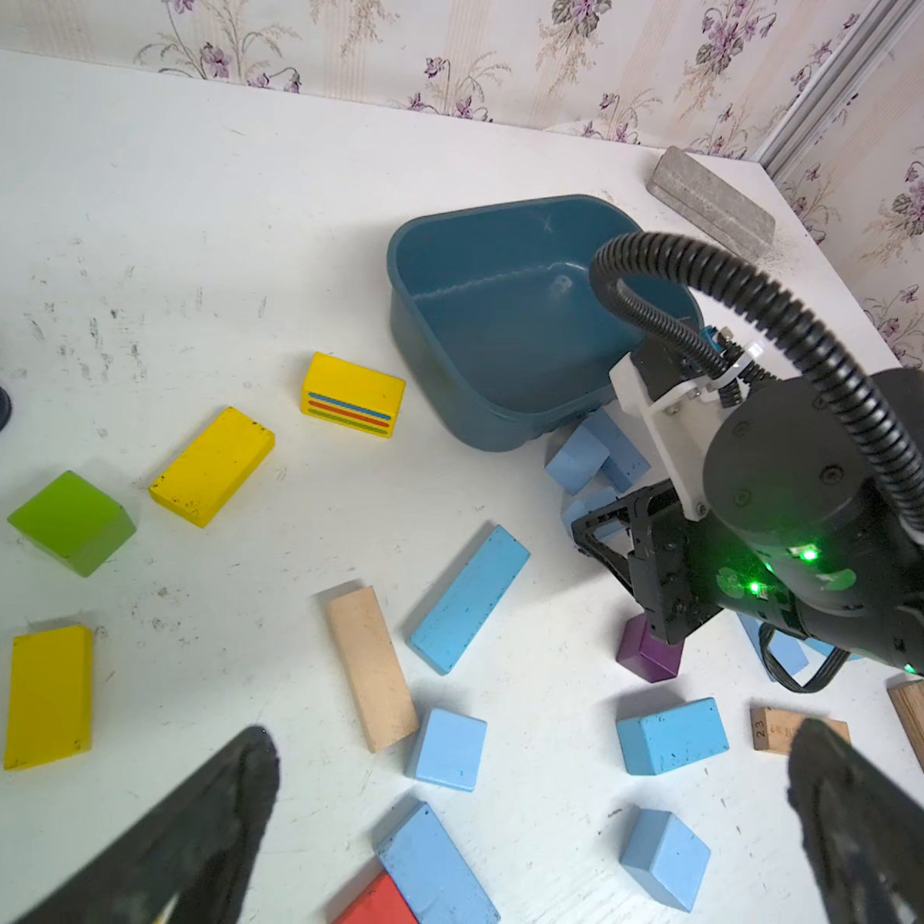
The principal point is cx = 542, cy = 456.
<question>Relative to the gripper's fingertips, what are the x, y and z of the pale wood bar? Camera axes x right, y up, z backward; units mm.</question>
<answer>(-86, -54, -175)</answer>
